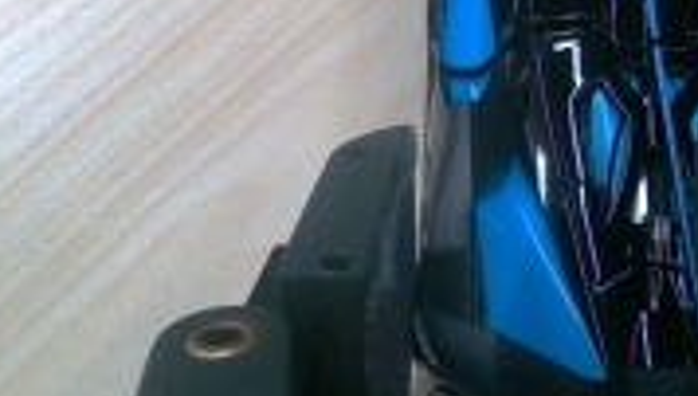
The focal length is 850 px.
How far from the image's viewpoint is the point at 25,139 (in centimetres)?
15.7

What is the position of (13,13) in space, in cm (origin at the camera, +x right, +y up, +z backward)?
(-6.4, 3.6, -17.4)

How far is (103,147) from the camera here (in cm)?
15.6

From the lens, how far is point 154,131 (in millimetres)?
158

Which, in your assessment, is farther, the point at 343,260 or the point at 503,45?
the point at 503,45

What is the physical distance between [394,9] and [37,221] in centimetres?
7.7

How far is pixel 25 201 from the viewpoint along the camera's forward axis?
0.15 metres

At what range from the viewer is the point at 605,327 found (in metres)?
0.09

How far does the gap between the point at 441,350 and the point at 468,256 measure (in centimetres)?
1.1

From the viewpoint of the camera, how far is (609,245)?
0.295ft

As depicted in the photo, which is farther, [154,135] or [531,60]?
[154,135]

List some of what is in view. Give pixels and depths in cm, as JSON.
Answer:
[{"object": "car", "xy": [613, 68], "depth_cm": 10.1}]

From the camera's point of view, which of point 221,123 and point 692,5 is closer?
point 692,5

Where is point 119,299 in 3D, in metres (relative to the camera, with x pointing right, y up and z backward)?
(-0.035, -0.016, -0.140)

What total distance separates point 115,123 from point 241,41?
2.9 centimetres

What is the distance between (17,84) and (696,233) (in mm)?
126

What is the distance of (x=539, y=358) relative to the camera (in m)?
0.08

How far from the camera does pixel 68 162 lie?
0.506 ft
